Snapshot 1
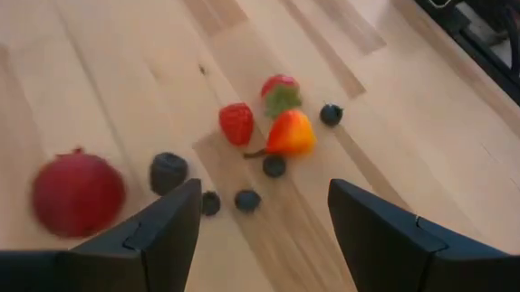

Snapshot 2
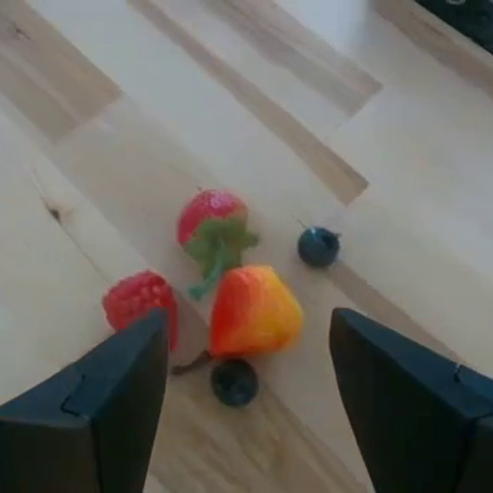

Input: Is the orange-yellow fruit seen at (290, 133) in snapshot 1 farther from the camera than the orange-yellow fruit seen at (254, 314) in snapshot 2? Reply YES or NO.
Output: YES
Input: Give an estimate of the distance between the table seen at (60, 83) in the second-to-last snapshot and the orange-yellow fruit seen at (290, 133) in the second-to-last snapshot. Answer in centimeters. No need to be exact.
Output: around 17 cm
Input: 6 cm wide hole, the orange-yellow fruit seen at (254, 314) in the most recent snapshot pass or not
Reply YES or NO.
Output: YES
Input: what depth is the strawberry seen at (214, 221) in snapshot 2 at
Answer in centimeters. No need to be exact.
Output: around 15 cm
